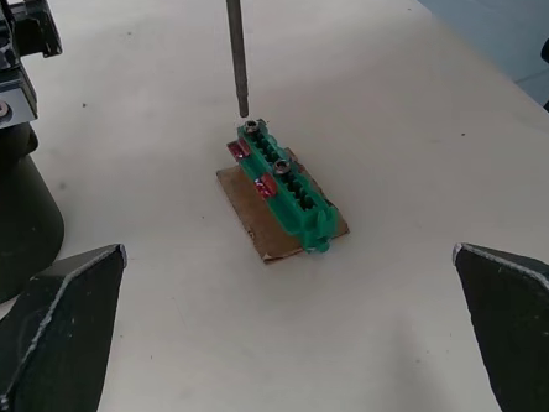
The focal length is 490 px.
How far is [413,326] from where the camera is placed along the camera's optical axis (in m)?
0.125

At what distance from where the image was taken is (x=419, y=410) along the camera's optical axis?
0.364 feet

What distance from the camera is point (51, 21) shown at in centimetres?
11.9

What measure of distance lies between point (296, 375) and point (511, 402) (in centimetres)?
5.0

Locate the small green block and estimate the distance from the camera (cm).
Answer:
(283, 188), 14.0 cm

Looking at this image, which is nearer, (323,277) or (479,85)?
(323,277)

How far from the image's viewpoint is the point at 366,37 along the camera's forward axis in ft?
0.715

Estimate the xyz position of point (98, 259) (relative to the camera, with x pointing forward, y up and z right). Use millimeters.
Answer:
(88, -10, -32)

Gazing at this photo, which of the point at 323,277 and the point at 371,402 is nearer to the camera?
the point at 371,402

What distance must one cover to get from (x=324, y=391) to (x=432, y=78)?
134 millimetres

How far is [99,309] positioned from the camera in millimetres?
85

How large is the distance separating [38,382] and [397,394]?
8.3 cm

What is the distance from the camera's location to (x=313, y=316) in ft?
0.422

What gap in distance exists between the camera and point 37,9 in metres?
0.115

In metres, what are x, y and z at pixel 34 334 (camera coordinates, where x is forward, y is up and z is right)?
(0.062, -0.017, -0.032)

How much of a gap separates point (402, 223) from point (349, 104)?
5.9 centimetres

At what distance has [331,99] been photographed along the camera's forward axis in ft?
0.621

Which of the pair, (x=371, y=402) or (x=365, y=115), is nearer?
(x=371, y=402)
